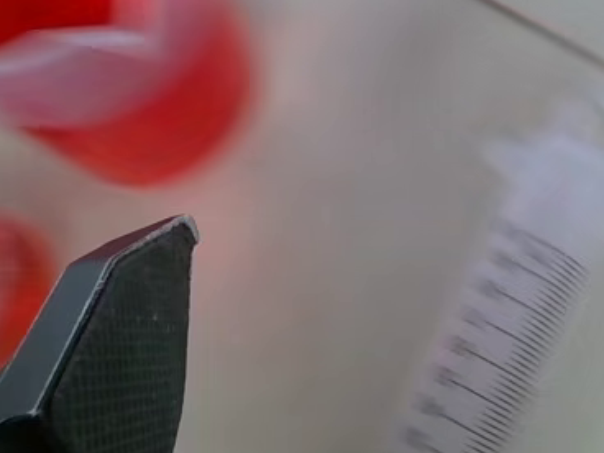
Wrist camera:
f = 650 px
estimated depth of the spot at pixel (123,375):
3.0 inches.
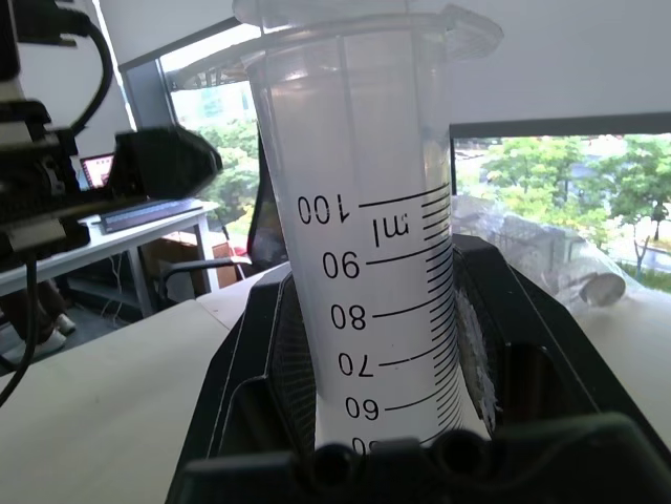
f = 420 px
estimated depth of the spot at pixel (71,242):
7.0 inches.
